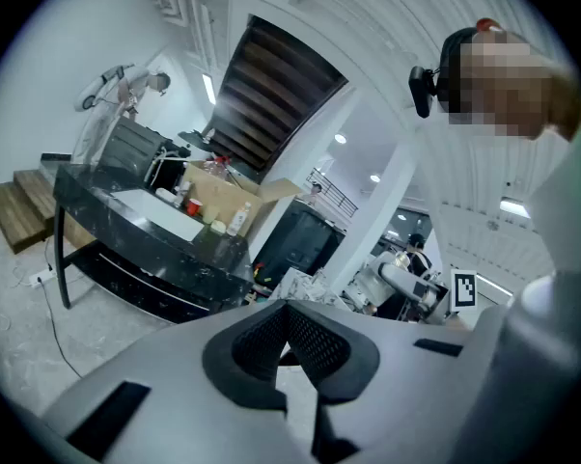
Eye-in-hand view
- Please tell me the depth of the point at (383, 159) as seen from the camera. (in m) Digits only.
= 3.88
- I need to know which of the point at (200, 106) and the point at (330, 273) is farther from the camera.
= point at (200, 106)
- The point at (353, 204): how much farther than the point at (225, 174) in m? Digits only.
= 5.73
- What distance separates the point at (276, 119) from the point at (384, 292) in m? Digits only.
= 2.39
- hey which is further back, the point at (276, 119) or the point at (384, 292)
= point at (276, 119)
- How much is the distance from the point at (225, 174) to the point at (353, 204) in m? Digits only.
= 6.90
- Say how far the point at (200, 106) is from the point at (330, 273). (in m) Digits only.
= 4.88
